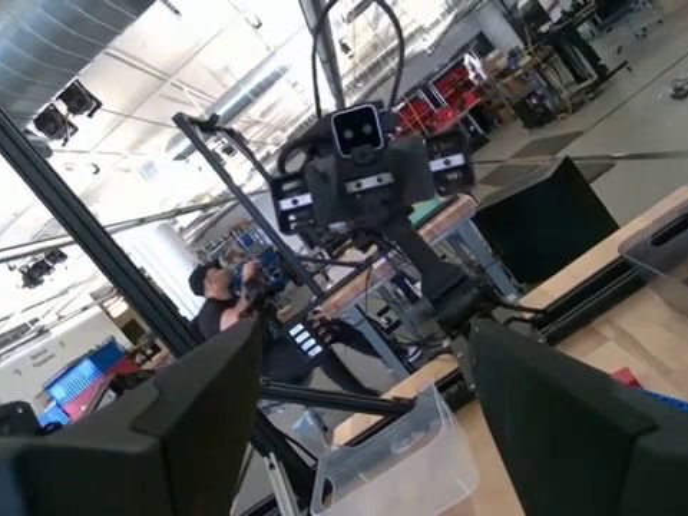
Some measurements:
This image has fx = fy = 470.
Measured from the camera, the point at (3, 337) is 4.40 meters away.
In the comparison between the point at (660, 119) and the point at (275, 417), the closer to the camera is the point at (275, 417).
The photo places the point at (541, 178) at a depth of 2.34 meters.
